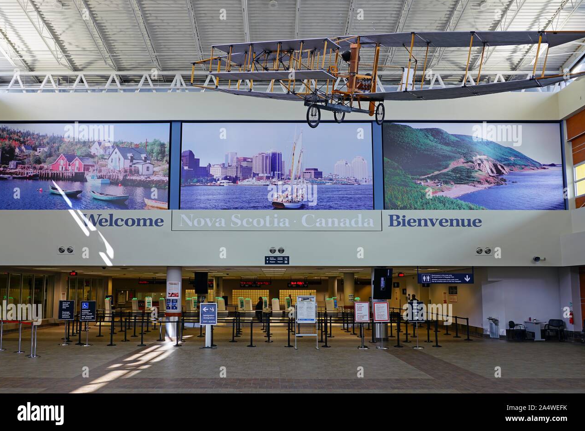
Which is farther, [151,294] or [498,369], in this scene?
[151,294]

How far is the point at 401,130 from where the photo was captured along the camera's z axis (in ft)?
62.9

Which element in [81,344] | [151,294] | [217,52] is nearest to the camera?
[81,344]

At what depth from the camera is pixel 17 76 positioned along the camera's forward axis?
2125 centimetres

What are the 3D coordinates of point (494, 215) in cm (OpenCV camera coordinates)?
(720, -1, 1860)

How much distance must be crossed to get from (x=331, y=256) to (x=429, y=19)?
29.8 feet

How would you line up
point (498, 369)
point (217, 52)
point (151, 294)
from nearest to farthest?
point (498, 369)
point (217, 52)
point (151, 294)

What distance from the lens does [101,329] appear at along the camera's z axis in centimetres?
2336

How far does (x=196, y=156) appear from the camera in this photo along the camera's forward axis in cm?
1907

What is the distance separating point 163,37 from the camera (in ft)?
64.2

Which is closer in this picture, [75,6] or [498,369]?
[498,369]

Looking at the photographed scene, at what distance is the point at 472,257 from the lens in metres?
18.5

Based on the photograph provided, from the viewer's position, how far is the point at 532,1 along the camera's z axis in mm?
17525

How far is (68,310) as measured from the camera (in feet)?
53.8

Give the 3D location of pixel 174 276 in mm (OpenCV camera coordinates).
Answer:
(-4261, 2204, 18767)

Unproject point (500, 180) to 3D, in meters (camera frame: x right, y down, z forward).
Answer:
(7.56, -1.28, 18.97)

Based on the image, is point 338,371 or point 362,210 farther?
point 362,210

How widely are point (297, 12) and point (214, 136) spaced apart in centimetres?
527

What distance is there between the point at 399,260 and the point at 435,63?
333 inches

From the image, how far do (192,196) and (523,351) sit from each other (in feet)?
39.3

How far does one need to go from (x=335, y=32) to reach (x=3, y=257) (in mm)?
14421

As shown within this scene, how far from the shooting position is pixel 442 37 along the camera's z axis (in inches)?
468

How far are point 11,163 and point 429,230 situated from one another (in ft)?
50.0
